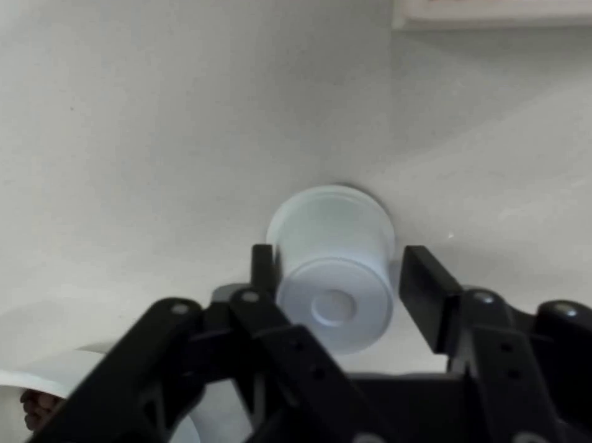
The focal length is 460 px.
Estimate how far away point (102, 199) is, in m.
0.201
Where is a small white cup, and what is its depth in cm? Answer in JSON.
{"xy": [334, 307], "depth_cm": 14.0}
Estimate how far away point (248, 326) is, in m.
0.110
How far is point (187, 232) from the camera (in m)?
0.197
